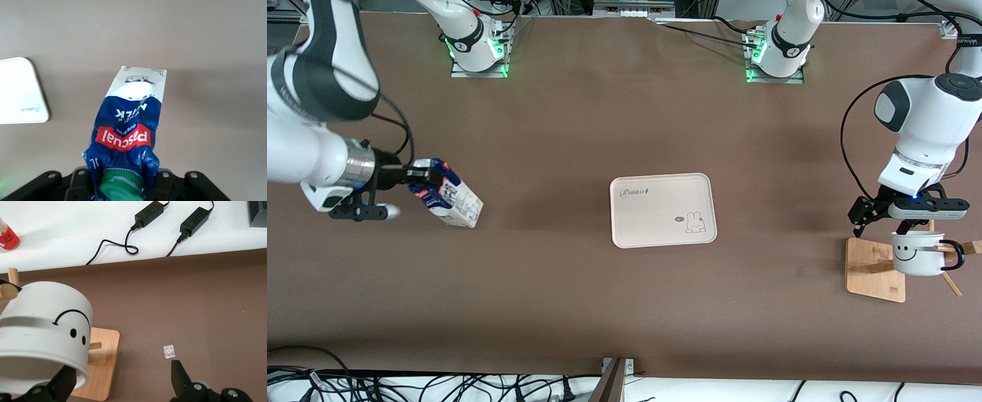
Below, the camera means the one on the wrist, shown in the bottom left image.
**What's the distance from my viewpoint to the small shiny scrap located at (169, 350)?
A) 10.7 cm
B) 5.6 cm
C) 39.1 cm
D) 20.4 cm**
C

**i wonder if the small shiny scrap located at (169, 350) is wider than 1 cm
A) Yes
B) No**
A

